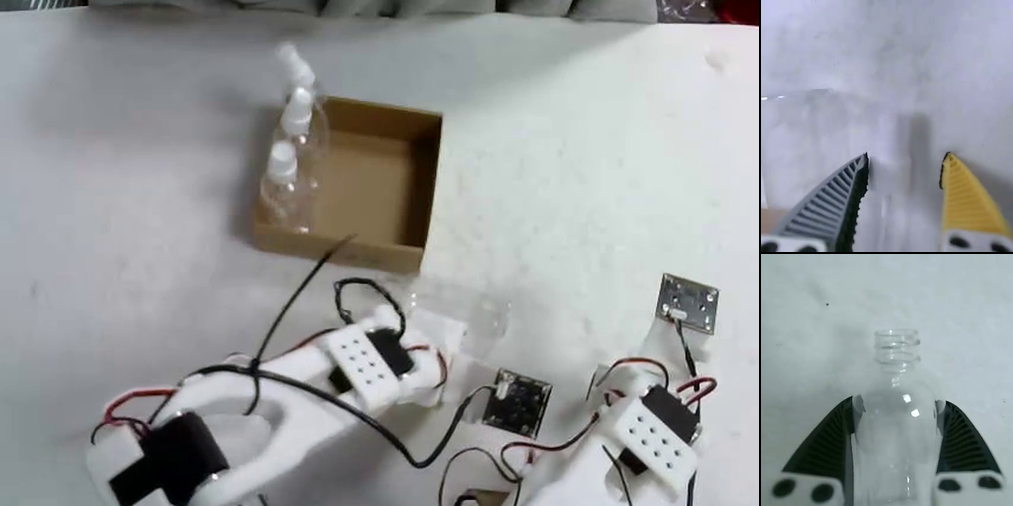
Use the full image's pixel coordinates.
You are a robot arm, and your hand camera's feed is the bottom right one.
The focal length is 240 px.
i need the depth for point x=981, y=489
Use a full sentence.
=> The estimated depth of point x=981, y=489 from the camera is 7.1 cm.
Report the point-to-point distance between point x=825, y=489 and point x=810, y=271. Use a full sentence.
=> From point x=825, y=489 to point x=810, y=271 it is 12.4 cm.
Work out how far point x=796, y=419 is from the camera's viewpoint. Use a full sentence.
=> Measured from the camera, point x=796, y=419 is 15.6 cm away.
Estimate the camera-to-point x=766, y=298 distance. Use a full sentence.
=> The camera sees point x=766, y=298 at a depth of 14.5 cm.
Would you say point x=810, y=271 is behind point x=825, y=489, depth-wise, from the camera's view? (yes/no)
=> Yes.
